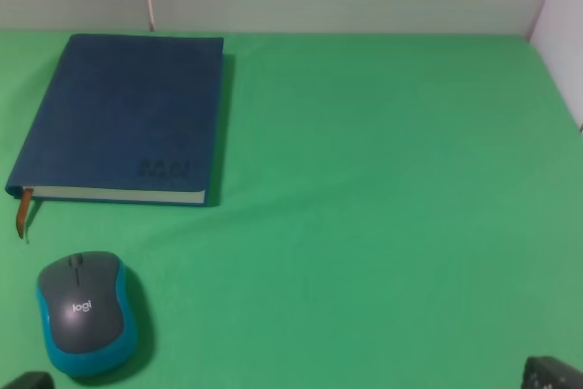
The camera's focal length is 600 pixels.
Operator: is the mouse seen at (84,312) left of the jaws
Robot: yes
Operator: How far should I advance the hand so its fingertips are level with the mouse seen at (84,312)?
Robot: 23.1 cm or so.
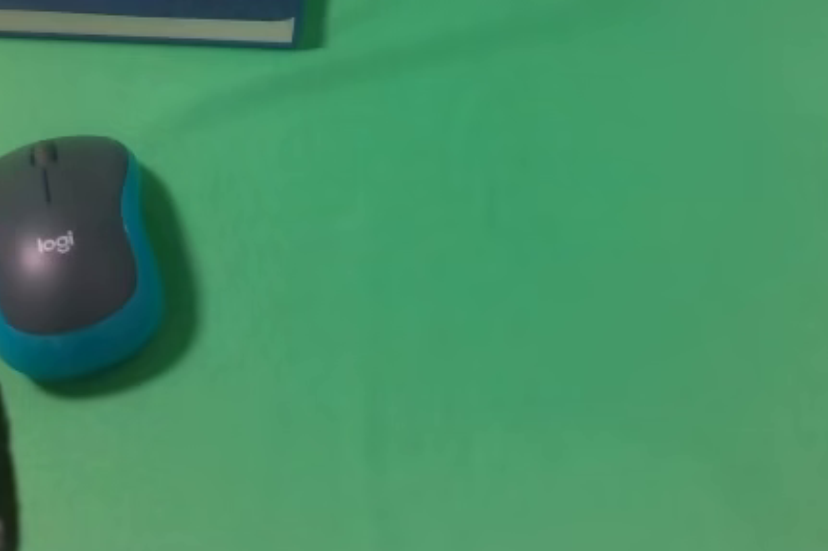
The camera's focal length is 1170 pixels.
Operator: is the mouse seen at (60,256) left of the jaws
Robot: yes
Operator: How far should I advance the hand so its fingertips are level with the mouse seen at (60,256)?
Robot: 23.0 cm or so.
